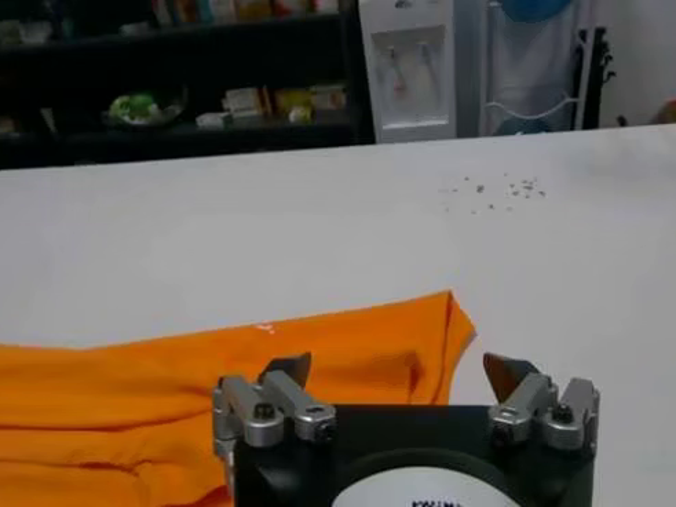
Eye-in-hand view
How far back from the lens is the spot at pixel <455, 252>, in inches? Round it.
That's 17in.

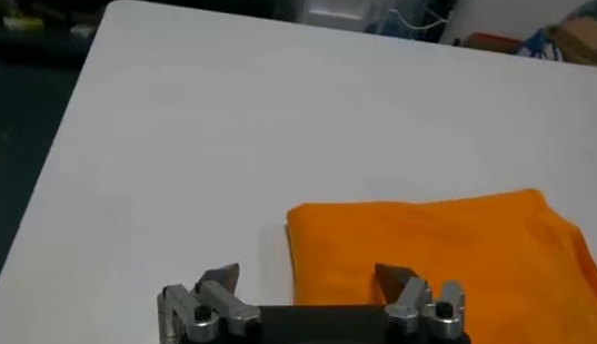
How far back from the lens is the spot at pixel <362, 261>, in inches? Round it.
That's 11in.

